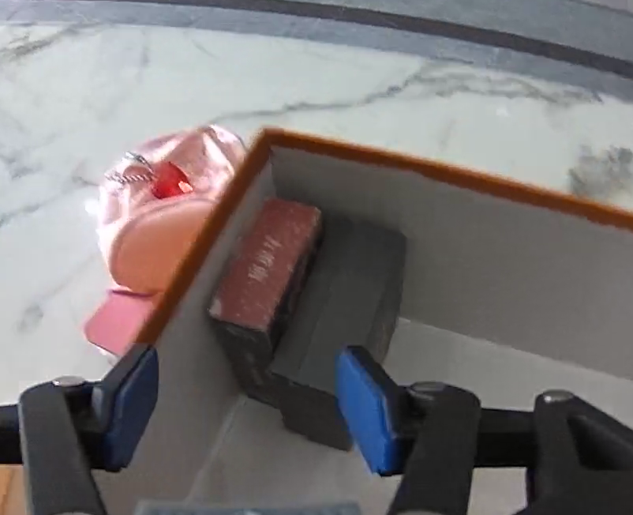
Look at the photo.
Query: Where in the image do you see a dark grey box, and how far from the camera (in centimetres)? Not visible? Then just say "N/A".
Result: x=350, y=287, 22.7 cm
Query: Range to the surface at x=96, y=178 in centimetres? Number only.
Result: 37.9
Query: How far does the red box at x=271, y=259 sit from the surface at x=417, y=254 in centimetres? Number only. Not visible? Then just say "N/A".
Result: 6.6
Query: Give a pixel on an orange box, and its distance along the optical axis in centimetres. Not visible? Then just say "N/A".
Result: x=493, y=186, 20.4 cm
